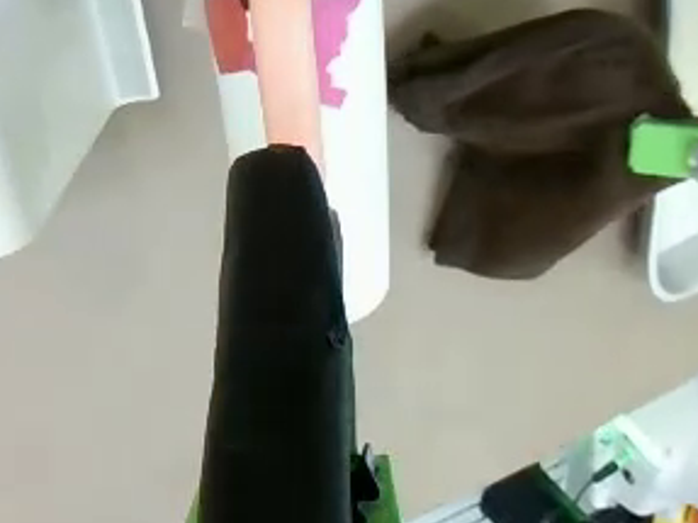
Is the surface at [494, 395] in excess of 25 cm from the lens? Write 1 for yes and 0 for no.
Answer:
1
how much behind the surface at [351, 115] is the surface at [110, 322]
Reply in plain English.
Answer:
Relative to the surface at [351, 115], the surface at [110, 322] is further back by 19.0 cm.
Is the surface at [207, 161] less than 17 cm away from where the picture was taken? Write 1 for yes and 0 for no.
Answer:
0
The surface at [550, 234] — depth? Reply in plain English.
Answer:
In camera coordinates, the surface at [550, 234] has a depth of 42.7 cm.
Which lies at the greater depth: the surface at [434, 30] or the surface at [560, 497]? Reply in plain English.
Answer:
As for the surface at [434, 30] and the surface at [560, 497], the farther away is the surface at [560, 497].
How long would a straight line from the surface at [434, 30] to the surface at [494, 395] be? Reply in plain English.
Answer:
The distance from the surface at [434, 30] to the surface at [494, 395] is 26.5 cm.
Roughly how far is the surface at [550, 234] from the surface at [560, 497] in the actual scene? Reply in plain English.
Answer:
The Euclidean distance from the surface at [550, 234] to the surface at [560, 497] measures 55.0 cm.
